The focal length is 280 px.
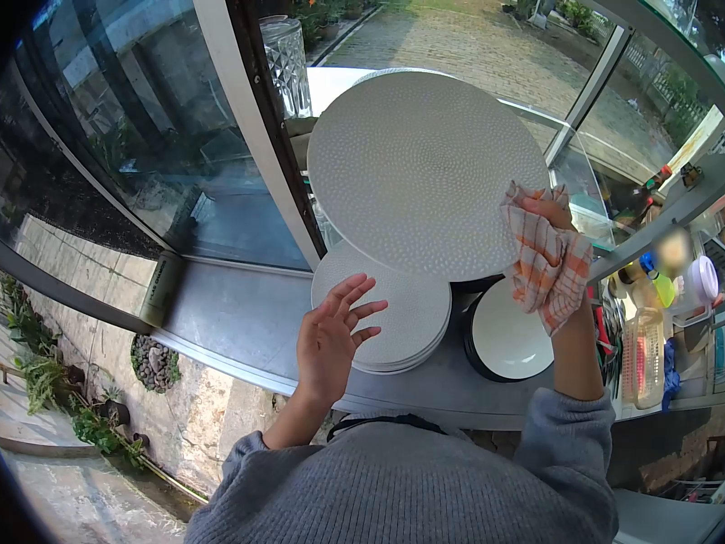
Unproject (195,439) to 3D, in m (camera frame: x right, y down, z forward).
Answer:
(-1.192, 1.158, 1.432)

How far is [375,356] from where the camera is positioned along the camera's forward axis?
389 mm

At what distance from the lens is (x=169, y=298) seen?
53.5cm

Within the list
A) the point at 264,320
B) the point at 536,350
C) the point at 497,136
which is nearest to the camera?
the point at 497,136

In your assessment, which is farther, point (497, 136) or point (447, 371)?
point (447, 371)

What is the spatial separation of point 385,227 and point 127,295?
118.87 inches

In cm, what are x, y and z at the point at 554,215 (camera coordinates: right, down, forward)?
(14.7, -4.3, 17.6)

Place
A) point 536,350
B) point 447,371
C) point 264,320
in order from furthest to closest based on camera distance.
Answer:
1. point 264,320
2. point 447,371
3. point 536,350

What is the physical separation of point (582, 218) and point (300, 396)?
0.80 metres

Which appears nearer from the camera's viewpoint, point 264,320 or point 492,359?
point 492,359

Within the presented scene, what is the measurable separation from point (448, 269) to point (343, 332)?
6.34 inches

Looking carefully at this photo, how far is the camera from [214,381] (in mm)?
1562

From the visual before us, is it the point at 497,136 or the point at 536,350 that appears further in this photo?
the point at 536,350

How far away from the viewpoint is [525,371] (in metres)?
0.36

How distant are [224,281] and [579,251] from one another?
60.5 centimetres

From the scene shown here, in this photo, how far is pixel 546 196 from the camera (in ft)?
0.61

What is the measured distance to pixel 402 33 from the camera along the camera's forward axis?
394.3cm

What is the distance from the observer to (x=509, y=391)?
46.7cm

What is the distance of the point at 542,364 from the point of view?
36.1 centimetres

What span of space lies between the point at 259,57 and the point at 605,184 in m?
0.75

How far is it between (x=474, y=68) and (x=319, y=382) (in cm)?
464.8

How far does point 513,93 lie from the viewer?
299.4 centimetres

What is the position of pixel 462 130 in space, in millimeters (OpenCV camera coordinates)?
(89, -129, 220)
